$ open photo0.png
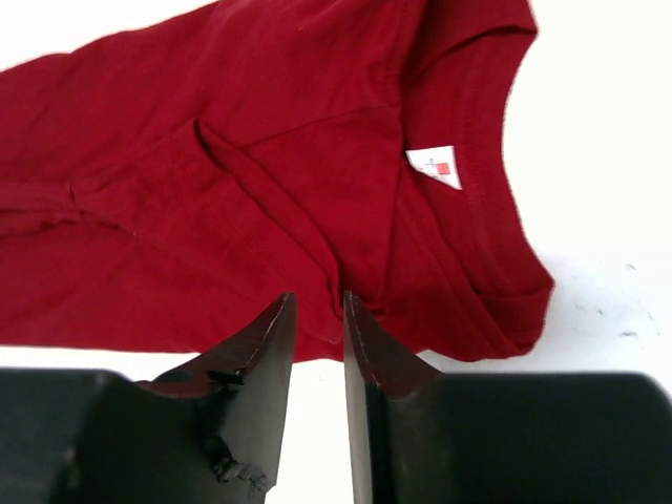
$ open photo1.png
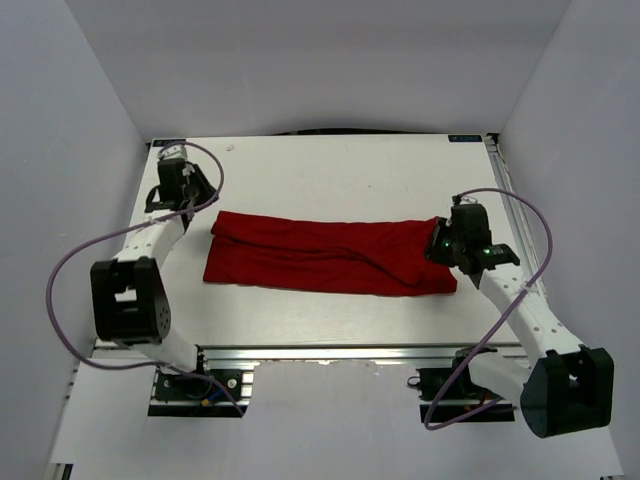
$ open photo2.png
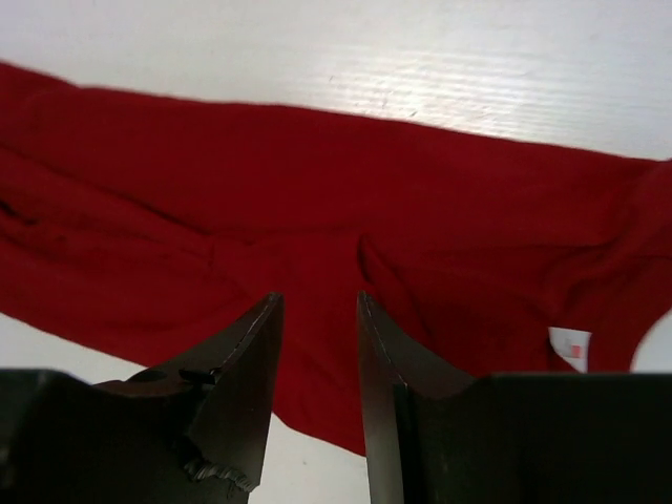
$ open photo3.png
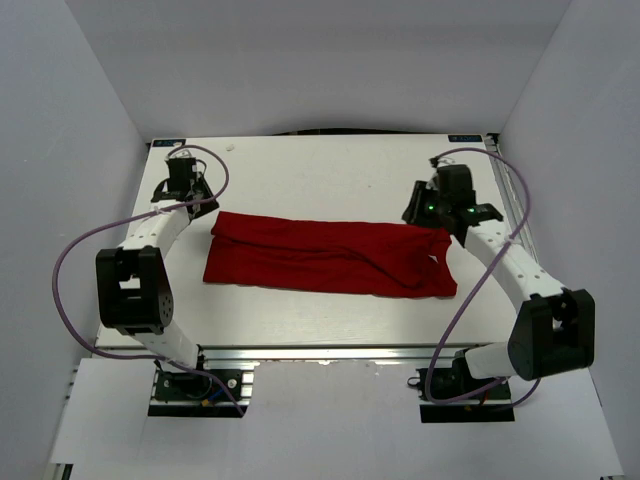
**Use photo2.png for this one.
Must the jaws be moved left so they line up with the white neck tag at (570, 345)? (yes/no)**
No

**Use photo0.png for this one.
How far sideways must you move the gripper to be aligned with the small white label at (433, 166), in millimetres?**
Right by 58 mm

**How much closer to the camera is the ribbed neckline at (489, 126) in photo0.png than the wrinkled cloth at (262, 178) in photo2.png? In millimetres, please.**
57 mm

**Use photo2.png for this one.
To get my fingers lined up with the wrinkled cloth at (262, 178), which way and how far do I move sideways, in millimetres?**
Left by 43 mm

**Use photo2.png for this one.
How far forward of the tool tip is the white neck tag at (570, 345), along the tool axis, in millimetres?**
28 mm

